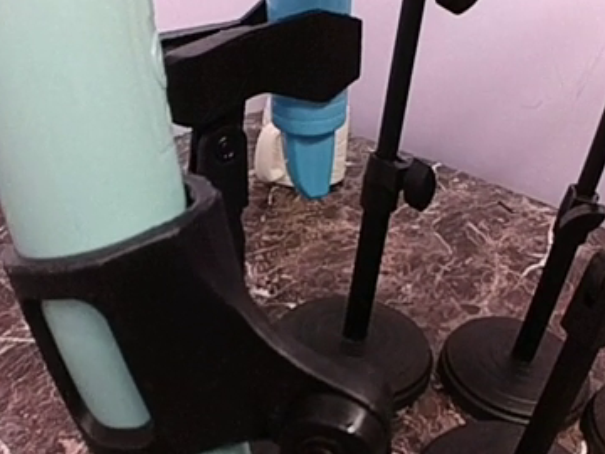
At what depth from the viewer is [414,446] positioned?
0.324 metres

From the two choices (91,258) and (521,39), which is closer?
(91,258)

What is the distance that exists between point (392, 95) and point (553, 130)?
0.503 m

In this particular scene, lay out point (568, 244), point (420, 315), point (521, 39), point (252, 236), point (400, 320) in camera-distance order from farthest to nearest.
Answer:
point (521, 39)
point (252, 236)
point (420, 315)
point (400, 320)
point (568, 244)

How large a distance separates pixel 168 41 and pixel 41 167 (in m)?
0.130

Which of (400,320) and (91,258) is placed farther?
(400,320)

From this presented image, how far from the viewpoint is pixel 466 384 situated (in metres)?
0.353

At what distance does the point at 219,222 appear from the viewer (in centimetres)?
9.6

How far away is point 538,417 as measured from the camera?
24.6cm

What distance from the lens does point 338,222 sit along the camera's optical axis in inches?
22.40

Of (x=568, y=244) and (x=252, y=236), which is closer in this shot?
(x=568, y=244)

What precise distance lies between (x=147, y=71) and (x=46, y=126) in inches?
0.71

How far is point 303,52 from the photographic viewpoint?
0.209 metres

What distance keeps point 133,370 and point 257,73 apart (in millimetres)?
139

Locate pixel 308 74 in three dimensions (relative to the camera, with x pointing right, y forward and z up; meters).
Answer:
(0.002, 0.214, 0.058)

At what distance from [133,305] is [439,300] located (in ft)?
1.332

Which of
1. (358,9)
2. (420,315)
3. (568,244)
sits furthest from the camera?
(358,9)

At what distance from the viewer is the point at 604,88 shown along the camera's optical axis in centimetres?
65.3

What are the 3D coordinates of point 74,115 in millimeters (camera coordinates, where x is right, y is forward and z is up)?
(-33, 80, 17)

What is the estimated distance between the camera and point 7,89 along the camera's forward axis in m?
0.077

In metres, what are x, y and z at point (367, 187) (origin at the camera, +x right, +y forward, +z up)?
(0.036, 0.325, 0.022)

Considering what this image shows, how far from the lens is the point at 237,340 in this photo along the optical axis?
95 mm

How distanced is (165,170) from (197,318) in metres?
0.024
